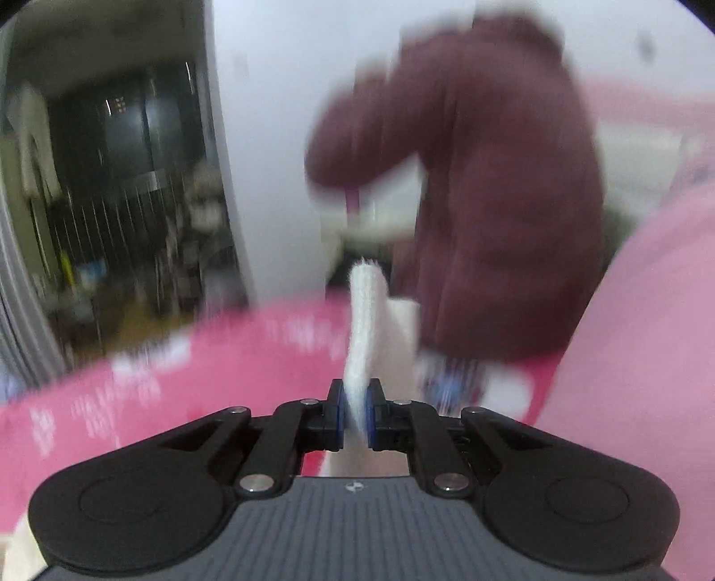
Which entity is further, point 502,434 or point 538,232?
point 538,232

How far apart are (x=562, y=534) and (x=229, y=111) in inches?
70.91

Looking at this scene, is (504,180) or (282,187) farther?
(282,187)

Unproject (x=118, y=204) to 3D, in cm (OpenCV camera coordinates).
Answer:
(-217.3, -93.2, 239.2)

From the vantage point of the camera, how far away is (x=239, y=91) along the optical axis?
1356 millimetres

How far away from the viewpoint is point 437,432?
0.08m

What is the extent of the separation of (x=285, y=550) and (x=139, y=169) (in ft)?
11.20

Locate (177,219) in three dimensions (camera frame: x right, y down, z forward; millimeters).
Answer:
(-1136, -556, 1868)

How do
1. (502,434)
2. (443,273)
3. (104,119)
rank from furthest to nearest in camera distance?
(104,119), (443,273), (502,434)

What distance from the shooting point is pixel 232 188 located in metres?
1.53

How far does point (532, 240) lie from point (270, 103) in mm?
1554

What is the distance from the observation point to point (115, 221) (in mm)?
2408

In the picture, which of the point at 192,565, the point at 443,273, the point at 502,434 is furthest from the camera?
the point at 443,273

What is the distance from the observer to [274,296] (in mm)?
1743

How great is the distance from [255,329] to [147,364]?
23.1 cm

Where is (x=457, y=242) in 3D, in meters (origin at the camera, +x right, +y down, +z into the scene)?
(0.137, -0.086, 0.433)

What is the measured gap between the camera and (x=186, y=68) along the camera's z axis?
233.5 cm

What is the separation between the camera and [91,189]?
2.22m

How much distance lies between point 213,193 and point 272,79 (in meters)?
0.76

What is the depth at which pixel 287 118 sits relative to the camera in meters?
1.48

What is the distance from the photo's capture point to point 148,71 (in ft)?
7.10

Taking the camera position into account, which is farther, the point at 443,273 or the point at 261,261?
the point at 261,261

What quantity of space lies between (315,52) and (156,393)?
1.80 m
